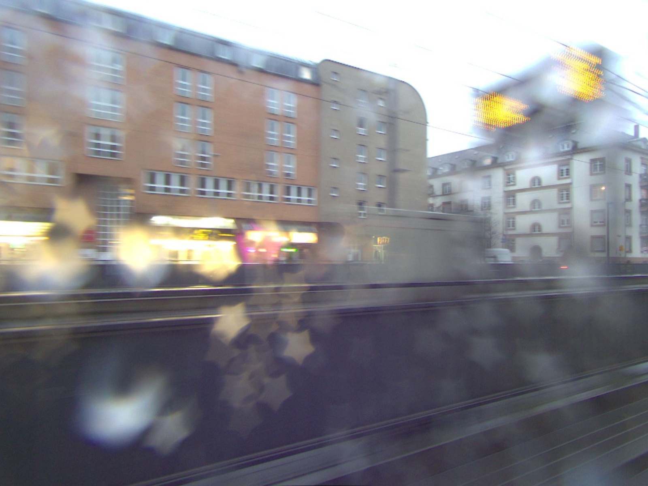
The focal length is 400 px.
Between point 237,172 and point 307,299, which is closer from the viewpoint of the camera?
point 307,299

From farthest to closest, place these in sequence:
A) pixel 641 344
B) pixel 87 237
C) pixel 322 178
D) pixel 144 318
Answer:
1. pixel 322 178
2. pixel 87 237
3. pixel 144 318
4. pixel 641 344

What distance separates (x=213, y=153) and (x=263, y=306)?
20.3 meters

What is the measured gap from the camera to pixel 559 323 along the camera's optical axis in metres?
3.32

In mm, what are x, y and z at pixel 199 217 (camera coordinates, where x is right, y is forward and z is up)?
(-10414, 33291, 2038)

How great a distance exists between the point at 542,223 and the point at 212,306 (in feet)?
184

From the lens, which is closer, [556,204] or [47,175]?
[47,175]

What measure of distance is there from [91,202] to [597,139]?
33.2 meters

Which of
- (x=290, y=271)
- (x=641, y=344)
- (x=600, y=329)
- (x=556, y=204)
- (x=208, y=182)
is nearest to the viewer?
(x=600, y=329)

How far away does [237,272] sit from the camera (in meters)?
14.5

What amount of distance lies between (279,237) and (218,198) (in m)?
6.18

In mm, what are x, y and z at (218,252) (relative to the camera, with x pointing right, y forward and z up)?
(-10685, 40274, -877)

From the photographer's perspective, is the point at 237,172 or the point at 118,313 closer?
the point at 118,313

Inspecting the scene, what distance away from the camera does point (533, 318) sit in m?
3.17

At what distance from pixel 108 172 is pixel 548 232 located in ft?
176

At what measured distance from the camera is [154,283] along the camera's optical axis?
13194 millimetres

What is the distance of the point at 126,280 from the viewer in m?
12.8

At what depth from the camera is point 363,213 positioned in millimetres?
40447

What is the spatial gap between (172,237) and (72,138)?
953 centimetres

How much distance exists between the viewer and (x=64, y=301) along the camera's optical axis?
908 cm

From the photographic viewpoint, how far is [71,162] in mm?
28578

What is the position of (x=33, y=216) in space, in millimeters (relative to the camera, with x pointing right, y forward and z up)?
(-19782, 27306, 1713)

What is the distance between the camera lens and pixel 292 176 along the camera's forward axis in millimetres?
37118
